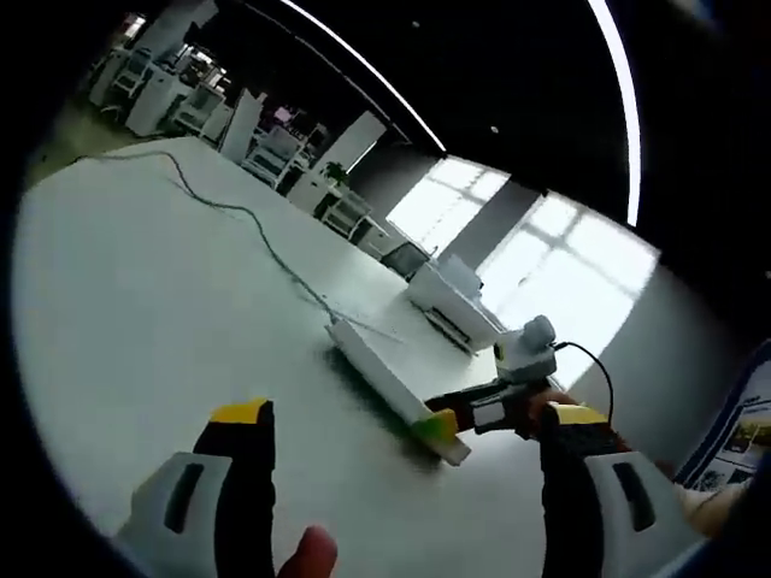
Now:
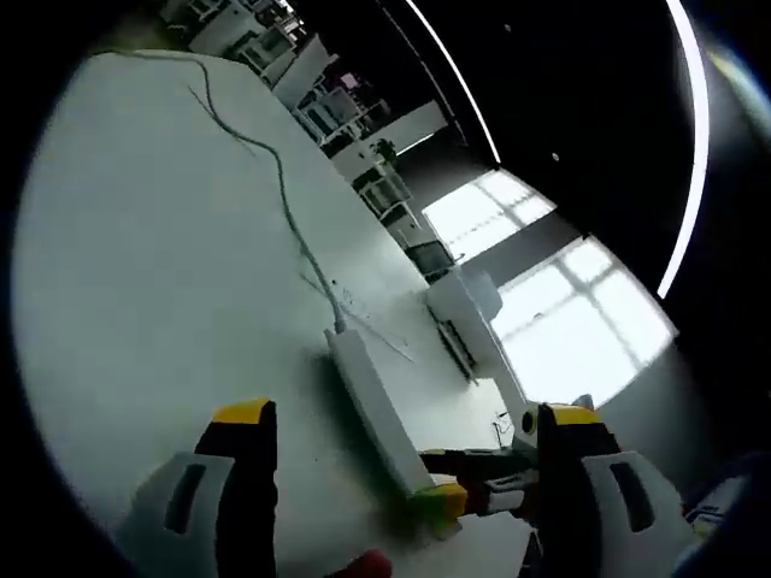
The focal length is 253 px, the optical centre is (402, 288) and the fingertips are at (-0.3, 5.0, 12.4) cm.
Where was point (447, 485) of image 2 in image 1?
[440, 412]
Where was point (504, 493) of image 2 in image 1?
[485, 406]
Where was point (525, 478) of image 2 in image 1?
[503, 393]
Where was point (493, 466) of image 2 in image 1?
[481, 394]
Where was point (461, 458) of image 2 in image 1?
[457, 395]
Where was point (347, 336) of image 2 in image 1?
[347, 327]
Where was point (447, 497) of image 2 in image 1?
[440, 419]
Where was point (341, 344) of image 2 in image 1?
[344, 334]
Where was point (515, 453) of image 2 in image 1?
[501, 381]
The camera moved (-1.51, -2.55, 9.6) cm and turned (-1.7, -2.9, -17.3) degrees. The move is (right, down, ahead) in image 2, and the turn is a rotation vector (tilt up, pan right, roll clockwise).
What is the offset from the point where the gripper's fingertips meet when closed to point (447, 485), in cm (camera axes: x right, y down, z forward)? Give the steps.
Match in image 1: (440, 412)
Lens distortion: too large to triangulate
Estimated depth ≈ 16.0 cm
Right of the camera ≈ 3.7 cm
Down from the camera ≈ 16.4 cm
From the fingertips = (right, down, depth) - fingertips = (3.7, 16.4, 16.0) - (-0.3, 5.0, 12.4) = (4.0, 11.4, 3.6) cm
Would closing now pinch that exact spot? no
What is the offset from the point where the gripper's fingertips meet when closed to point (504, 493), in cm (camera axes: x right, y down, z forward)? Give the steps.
Match in image 1: (485, 406)
Lens distortion: too large to triangulate
Estimated depth ≈ 14.6 cm
Right of the camera ≈ 8.4 cm
Down from the camera ≈ 17.1 cm
From the fingertips = (right, down, depth) - fingertips = (8.4, 17.1, 14.6) - (-0.3, 5.0, 12.4) = (8.7, 12.1, 2.2) cm
Would closing now pinch that exact spot? no
